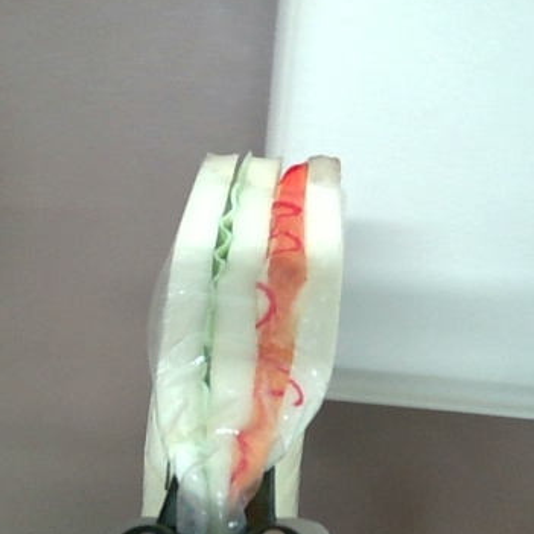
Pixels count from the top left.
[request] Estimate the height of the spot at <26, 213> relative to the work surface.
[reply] ~0.0 centimeters
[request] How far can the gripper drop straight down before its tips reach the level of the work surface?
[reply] ~21.6 centimeters
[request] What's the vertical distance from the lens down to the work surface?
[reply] ~36.1 centimeters
